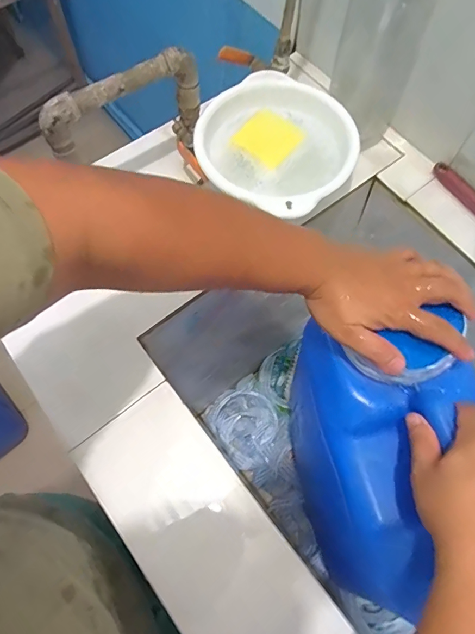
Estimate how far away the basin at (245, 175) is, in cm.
56.6
